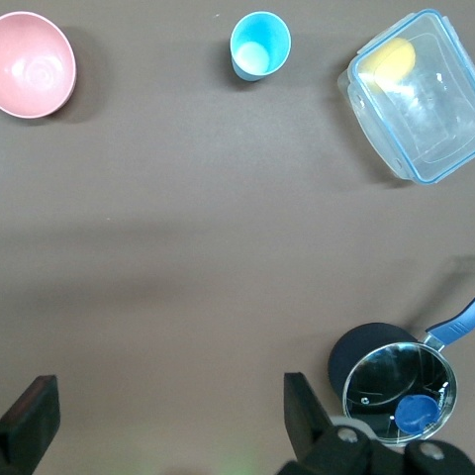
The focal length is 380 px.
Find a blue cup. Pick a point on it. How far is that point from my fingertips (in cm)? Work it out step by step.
Where the fingertips would meet: pixel (173, 378), depth ~ 16.4 cm
Blue cup: pixel (260, 37), depth ~ 54.5 cm
Ahead = object depth - fingertip depth = 54.5 - 16.4 = 38.1 cm
Right of the fingertips ~ 10.0 cm
Down from the fingertips ~ -34.9 cm
Straight-line distance = sqrt(ahead**2 + right**2 + down**2) = sqrt(38.1**2 + 10.0**2 + (-34.9)**2) = 52.6 cm
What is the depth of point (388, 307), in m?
0.633
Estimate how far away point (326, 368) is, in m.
0.654
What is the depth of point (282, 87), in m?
0.569
